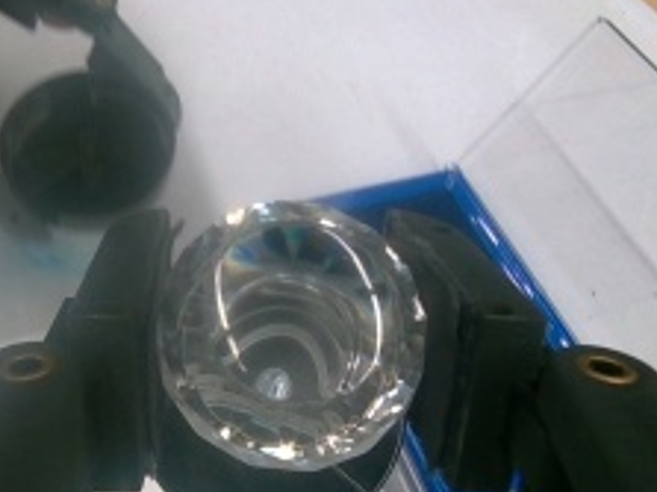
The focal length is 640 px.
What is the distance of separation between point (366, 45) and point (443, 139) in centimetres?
7.6

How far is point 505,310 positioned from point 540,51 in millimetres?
358

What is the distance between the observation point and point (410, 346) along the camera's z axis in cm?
8.5

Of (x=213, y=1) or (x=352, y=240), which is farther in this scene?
(x=213, y=1)

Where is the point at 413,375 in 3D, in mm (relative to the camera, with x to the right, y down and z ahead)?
(10, 16, 83)

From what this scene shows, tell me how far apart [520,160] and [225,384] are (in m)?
0.290

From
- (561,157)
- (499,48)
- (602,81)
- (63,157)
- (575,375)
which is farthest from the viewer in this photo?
(499,48)

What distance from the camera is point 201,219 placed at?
0.275m

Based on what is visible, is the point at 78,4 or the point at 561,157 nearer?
the point at 78,4

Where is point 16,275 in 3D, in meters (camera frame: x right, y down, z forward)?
(-0.124, 0.012, 0.240)

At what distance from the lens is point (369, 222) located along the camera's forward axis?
0.279 meters

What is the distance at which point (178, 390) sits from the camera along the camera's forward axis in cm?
7.7

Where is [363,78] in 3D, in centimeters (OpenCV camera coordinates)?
(1.8, -9.1, 35.3)

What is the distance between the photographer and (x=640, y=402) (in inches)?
2.74

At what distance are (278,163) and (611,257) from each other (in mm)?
159

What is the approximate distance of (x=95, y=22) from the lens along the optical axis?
0.653 feet

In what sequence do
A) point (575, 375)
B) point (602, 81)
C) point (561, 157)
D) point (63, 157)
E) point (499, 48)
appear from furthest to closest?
1. point (499, 48)
2. point (561, 157)
3. point (602, 81)
4. point (63, 157)
5. point (575, 375)

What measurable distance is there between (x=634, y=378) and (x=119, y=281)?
2.40 inches

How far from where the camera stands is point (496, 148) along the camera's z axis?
0.343m

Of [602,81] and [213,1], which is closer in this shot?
[602,81]

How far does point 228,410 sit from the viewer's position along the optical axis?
3.03 inches

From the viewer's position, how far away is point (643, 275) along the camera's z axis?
0.315 metres

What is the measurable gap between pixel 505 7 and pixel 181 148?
0.790ft
